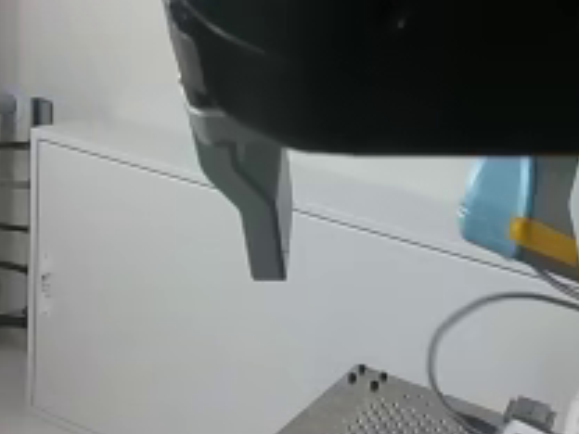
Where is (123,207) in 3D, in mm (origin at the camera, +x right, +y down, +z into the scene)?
(-341, -20, 1801)

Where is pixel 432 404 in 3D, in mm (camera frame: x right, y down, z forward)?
(172, 226, 1002)

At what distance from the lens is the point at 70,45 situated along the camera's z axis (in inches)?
84.04

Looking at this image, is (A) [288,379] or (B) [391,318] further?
(A) [288,379]

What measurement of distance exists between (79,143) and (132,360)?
19.06 inches

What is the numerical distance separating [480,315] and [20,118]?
4.492 feet

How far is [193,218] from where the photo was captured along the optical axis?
1718 mm

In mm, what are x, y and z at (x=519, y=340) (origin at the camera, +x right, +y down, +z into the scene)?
(399, 216, 1441)

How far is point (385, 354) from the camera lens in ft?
5.154

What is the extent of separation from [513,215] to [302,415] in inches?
19.28

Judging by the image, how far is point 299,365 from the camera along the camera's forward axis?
167.6 centimetres

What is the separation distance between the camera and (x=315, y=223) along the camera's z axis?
1.584 metres

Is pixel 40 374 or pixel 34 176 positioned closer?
pixel 34 176

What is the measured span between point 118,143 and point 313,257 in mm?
550

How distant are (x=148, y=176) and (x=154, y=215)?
3.17 inches

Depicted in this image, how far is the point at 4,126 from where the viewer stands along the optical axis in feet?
7.546

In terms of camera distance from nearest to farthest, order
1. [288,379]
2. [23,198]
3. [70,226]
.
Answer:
1. [288,379]
2. [70,226]
3. [23,198]

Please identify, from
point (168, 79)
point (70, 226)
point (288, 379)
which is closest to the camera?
point (288, 379)

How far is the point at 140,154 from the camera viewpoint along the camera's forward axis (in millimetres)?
1807

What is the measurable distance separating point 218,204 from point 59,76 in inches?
28.65

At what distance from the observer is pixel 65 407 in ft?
6.729

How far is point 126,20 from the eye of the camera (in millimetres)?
2034
